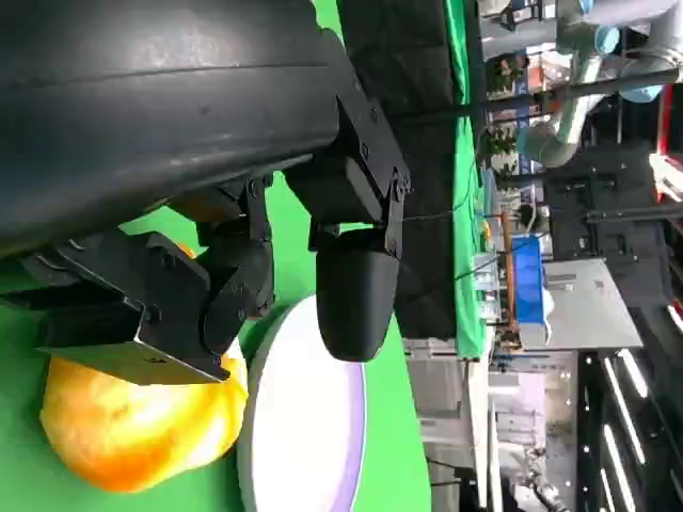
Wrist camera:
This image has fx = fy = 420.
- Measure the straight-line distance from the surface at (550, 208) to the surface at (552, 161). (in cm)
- 95.2 cm
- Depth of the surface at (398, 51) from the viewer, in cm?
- 86.0 cm
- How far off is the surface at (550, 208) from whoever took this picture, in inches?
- 94.2 in
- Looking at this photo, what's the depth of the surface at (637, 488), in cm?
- 439.9 cm
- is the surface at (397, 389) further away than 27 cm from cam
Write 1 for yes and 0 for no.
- 1
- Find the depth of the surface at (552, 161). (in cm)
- 153.6 cm
